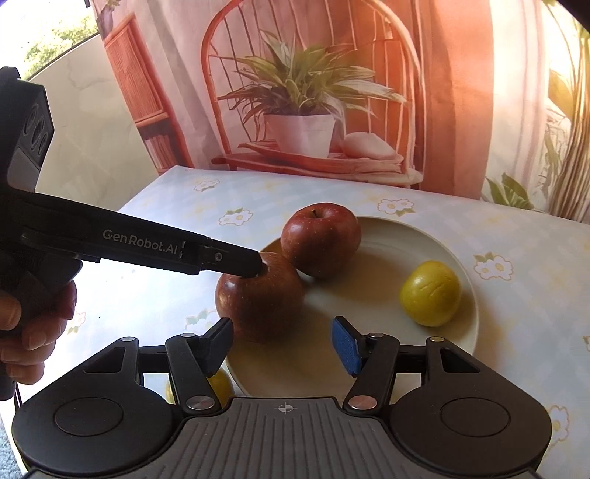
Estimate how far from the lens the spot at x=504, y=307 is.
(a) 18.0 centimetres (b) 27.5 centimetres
a
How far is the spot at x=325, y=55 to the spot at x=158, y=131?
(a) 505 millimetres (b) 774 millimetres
a
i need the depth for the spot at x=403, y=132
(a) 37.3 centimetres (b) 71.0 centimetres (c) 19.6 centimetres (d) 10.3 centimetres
a
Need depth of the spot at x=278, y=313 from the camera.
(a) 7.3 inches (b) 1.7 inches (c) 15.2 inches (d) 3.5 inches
a
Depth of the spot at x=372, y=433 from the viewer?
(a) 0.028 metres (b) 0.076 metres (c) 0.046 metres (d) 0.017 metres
c
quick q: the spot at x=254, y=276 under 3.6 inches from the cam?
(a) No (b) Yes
a
